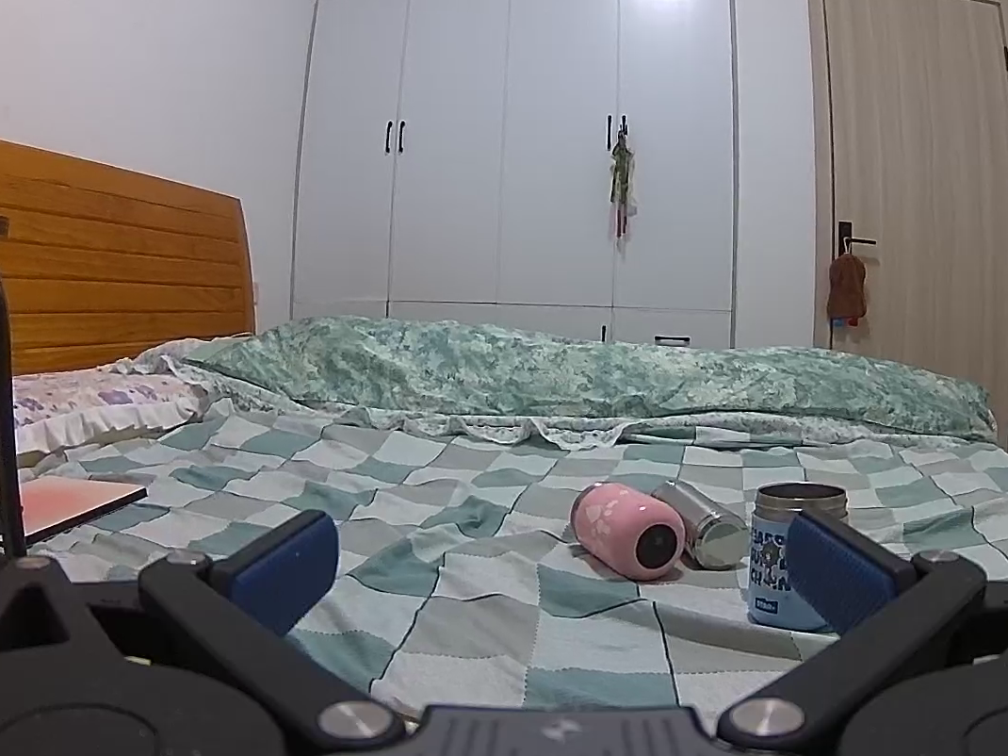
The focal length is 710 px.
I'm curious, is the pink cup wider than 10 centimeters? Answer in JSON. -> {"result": false}
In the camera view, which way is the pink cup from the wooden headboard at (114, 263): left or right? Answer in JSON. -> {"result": "right"}
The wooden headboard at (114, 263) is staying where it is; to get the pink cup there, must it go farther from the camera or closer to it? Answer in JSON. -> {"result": "farther"}
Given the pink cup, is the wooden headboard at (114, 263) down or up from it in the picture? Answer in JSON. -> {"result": "up"}
